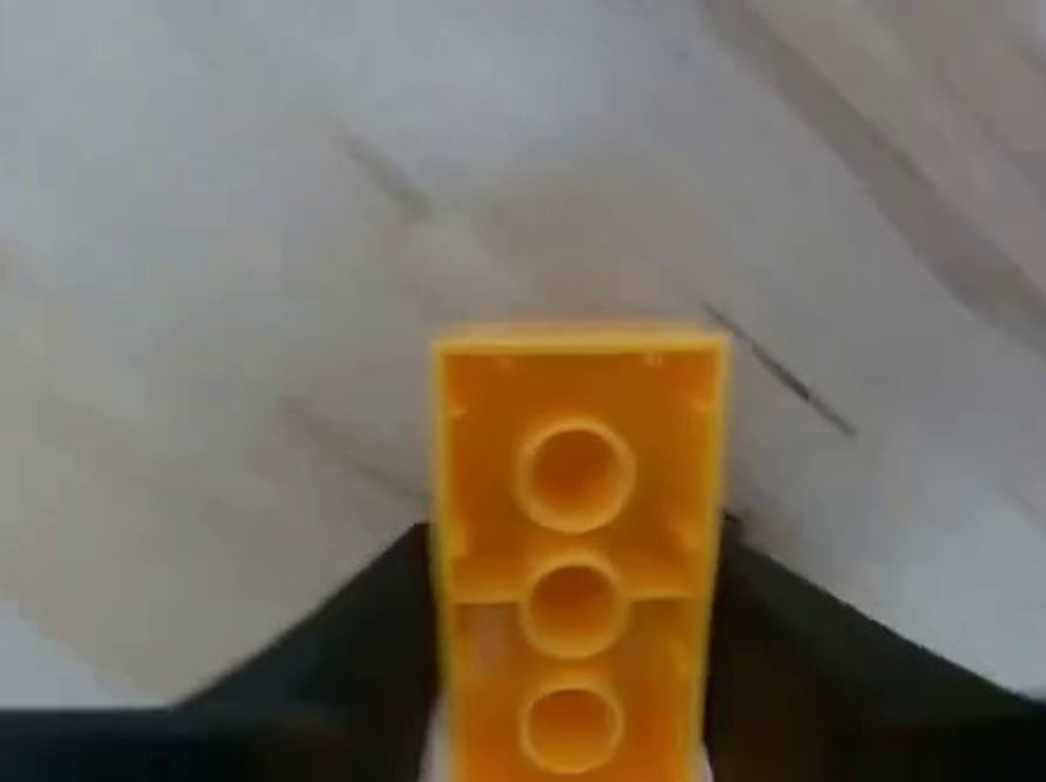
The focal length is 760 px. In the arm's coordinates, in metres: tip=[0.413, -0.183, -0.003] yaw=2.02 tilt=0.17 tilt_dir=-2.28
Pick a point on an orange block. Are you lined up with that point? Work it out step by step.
Orange block: pixel (577, 541)
Going straight down, the gripper lands at: (553, 556)
Offset right in the image ~ 0.002 m
Offset up in the image ~ 0.009 m
Image right, in the arm's axes = (cos(yaw), sin(yaw)) = (cos(2.02), sin(2.02)) = (-0.434, 0.901)
Image up, in the arm's axes = (-sin(yaw), cos(yaw)) = (-0.901, -0.434)
Move = offset right * image right + offset up * image up = 0.002 * (-0.434, 0.901) + 0.009 * (-0.901, -0.434) = (-0.009, -0.002) m
Goal = tip + move = (0.413, -0.183) + (-0.009, -0.002) = (0.404, -0.185) m
Distance to move = sqrt((-0.009)**2 + (-0.002)**2) = 0.009 m
Lined up (within 0.02 m)? 0.009 < 0.02, so yes
